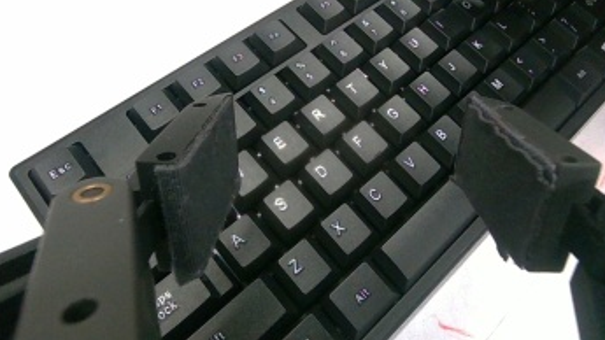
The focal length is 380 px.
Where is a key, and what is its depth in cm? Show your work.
Pixel: (362, 298)
Edge pixels: (337, 323), (383, 280)
Size in pixels = √((383 - 337)² + (323 - 280)²) = 63 px
Actual size ≈ 2.0 cm
Distance = focal length · actual size / size in pixels = 380 · 2.0 / 63 = 12.1 cm
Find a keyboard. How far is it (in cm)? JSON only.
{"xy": [351, 74], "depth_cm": 15.5}
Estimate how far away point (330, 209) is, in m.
0.136
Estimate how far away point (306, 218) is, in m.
0.131
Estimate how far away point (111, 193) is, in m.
0.074
